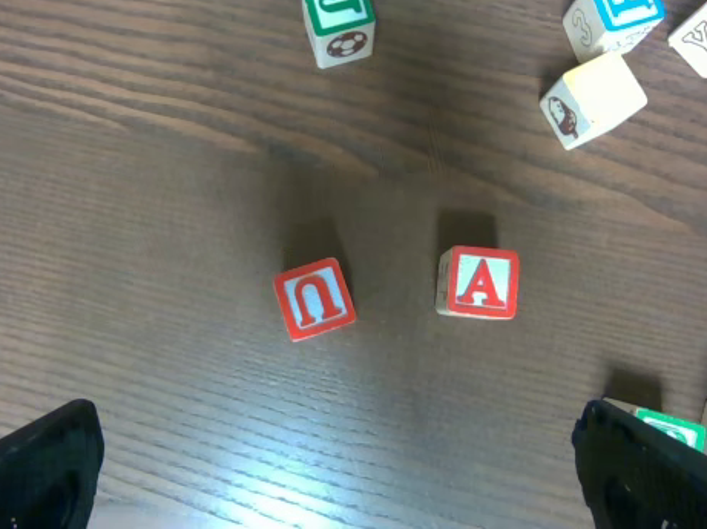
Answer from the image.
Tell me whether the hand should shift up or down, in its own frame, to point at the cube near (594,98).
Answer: up
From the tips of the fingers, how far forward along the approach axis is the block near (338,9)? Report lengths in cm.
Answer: 19.3 cm
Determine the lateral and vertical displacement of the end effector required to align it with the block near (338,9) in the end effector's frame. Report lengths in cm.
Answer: 0.3 cm to the right, then 7.2 cm up
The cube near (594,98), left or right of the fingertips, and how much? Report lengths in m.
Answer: 0.121 m to the right
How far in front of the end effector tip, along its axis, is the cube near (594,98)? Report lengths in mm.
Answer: 165 mm
